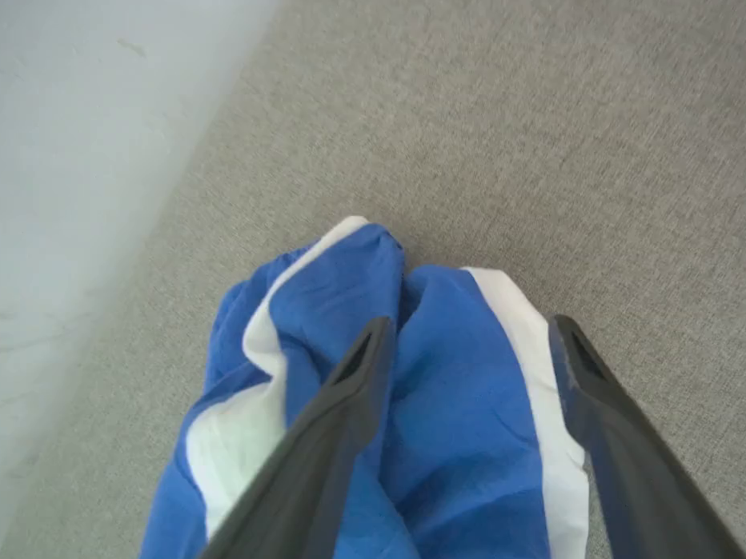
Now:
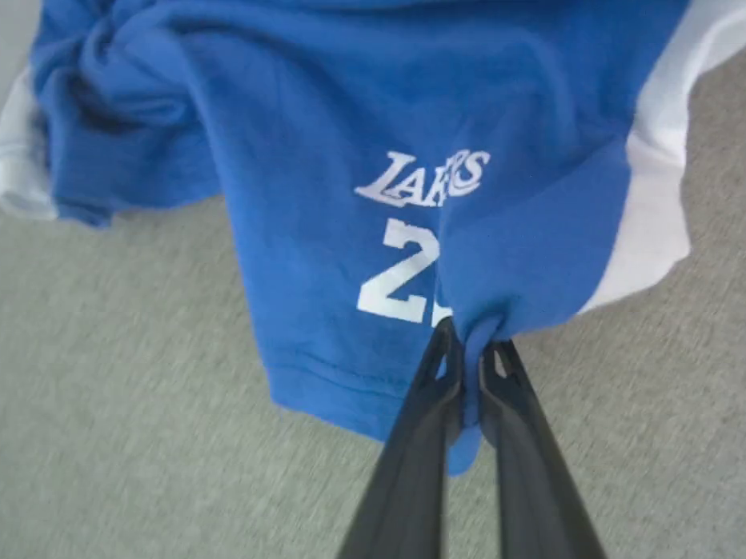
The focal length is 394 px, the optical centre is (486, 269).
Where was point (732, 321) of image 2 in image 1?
[730, 454]
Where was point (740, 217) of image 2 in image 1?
[742, 373]
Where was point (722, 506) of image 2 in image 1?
out of view
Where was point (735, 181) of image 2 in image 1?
[739, 344]
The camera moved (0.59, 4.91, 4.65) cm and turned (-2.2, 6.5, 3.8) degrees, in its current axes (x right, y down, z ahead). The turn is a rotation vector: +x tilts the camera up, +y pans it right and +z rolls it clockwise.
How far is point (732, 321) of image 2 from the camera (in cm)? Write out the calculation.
In image 1: (730, 454)
Lens distortion: small
Corrected for the turn = (730, 454) rotated by (2.2, -6.5, -3.8) degrees = (679, 412)
Disparity in y = 412 - 321 = 91 px
Pixels from centre = 412 - 269 = 143 px
Depth = (focal length * move down - pixels from centre * move ahead) / disparity = (394 * 4.91 - 143 * 4.65) / 91 = (1934.54 - 664.95) / 91 = 1269.59 / 91 = 14.0 cm
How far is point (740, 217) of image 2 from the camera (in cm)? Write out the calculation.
In image 1: (742, 373)
Lens distortion: small
Corrected for the turn = (742, 373) rotated by (2.2, -6.5, -3.8) degrees = (686, 336)
Disparity in y = 336 - 217 = 119 px
Pixels from centre = 336 - 269 = 67 px
Depth = (focal length * move down - pixels from centre * move ahead) / disparity = (394 * 4.91 - 67 * 4.65) / 119 = (1934.54 - 311.55) / 119 = 1622.99 / 119 = 13.6 cm
